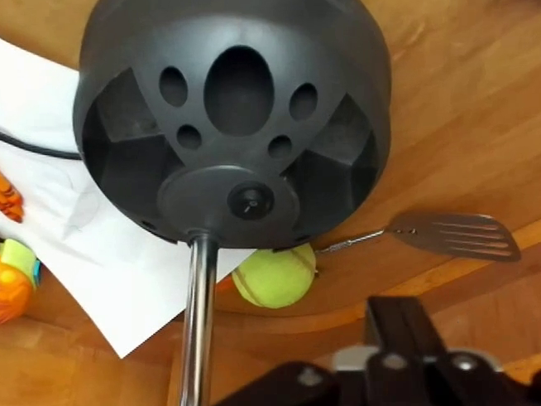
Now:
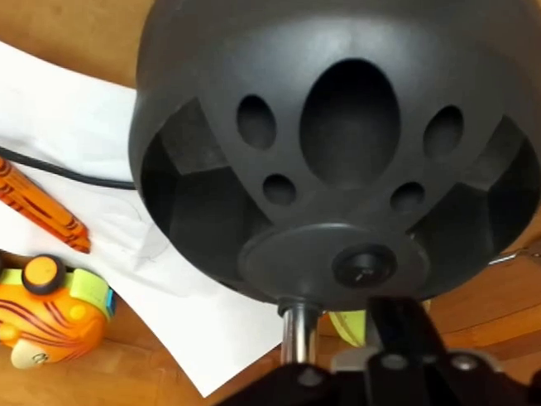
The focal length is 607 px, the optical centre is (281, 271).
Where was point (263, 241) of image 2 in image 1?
[177, 180]
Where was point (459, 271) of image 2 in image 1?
[326, 220]
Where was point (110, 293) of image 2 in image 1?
[37, 264]
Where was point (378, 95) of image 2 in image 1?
[260, 75]
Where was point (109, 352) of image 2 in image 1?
[30, 330]
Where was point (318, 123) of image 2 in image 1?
[218, 92]
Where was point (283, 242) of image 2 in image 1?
[191, 180]
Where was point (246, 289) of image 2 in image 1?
[163, 226]
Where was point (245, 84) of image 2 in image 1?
[166, 59]
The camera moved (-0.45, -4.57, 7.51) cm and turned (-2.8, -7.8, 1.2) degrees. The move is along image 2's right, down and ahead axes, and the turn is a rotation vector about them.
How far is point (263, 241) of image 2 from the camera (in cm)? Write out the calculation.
Match in image 1: (177, 180)
Lens distortion: small
Corrected for the turn = (177, 180) rotated by (2.8, 7.8, -1.2) degrees = (258, 152)
Parallax in y = 152 - 241 = -89 px
Pixels from centre = 152 - 271 = -119 px
Depth = (focal length * move down - pixels from centre * move ahead) / parallax = (607 * (-4.57) - (-119) * 7.51) / (-89) = (-2773.99 - (-893.69)) / (-89) = -1880.3 / (-89) = 21.1 cm
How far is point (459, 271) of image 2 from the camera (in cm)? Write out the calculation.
Match in image 1: (326, 220)
Lens distortion: small
Corrected for the turn = (326, 220) rotated by (2.8, 7.8, -1.2) degrees = (410, 187)
Parallax in y = 187 - 271 = -84 px
Pixels from centre = 187 - 271 = -84 px
Depth = (focal length * move down - pixels from centre * move ahead) / parallax = (607 * (-4.57) - (-84) * 7.51) / (-84) = (-2773.99 - (-630.84)) / (-84) = -2143.15 / (-84) = 25.5 cm
